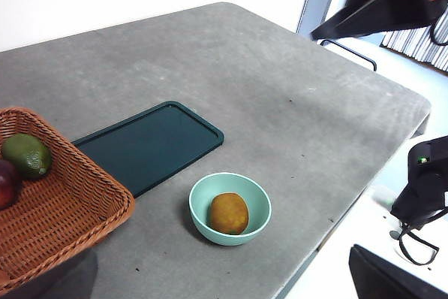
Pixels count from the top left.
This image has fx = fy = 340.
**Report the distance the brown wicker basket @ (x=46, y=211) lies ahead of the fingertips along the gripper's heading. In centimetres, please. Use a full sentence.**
Projected onto the approach axis, the distance from the fingertips to the brown wicker basket @ (x=46, y=211) comes to 32.9 centimetres.

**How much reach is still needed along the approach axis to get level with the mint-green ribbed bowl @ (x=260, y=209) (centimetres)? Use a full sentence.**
Depth-wise, along the approach, the mint-green ribbed bowl @ (x=260, y=209) lies in front of the fingers by 36.1 centimetres.

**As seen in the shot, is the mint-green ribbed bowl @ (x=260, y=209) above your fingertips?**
Yes.

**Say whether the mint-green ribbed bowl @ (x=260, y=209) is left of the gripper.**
no

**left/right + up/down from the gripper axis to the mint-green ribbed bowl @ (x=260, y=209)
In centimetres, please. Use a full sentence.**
In the gripper frame, pointing the fingers straight at the mint-green ribbed bowl @ (x=260, y=209) calls for a shift of 5.2 centimetres right and 16.1 centimetres down.

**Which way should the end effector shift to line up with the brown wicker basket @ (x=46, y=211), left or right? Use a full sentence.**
Compared with the jaws, the brown wicker basket @ (x=46, y=211) is off to the left.

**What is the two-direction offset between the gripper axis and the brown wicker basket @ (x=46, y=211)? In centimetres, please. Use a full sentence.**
The in-plane displacement from the gripper axis to the brown wicker basket @ (x=46, y=211) amounts to 25.2 centimetres left and 14.8 centimetres down.

